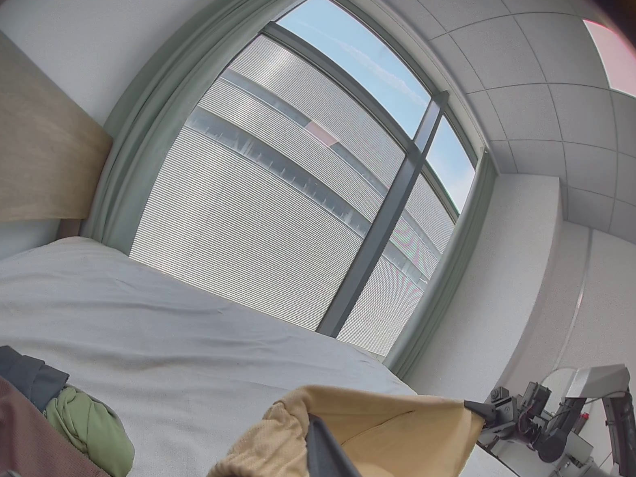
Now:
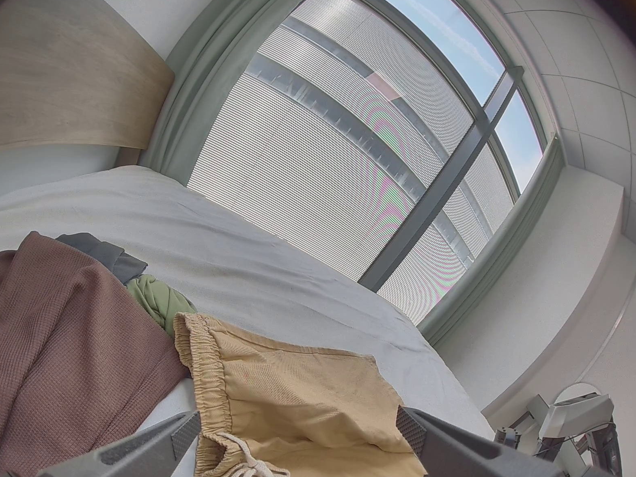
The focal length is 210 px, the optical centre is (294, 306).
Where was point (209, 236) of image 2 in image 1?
[147, 315]
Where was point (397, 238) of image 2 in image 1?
[350, 277]
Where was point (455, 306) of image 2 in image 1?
[420, 330]
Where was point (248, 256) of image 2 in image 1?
[190, 331]
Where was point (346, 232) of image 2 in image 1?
[299, 280]
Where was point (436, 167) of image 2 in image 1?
[378, 202]
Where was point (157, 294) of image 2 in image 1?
[75, 417]
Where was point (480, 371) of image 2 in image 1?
[458, 386]
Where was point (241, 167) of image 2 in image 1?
[185, 229]
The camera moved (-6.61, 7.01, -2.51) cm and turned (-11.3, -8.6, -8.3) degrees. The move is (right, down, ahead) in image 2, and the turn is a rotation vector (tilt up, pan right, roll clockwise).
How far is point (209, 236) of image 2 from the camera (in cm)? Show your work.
Same point in image 1: (147, 315)
Lens distortion: too large to triangulate
Estimated depth ≈ 55.9 cm
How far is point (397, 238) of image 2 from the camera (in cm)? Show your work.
Same point in image 1: (350, 277)
Lens distortion: too large to triangulate
Estimated depth ≈ 137.1 cm
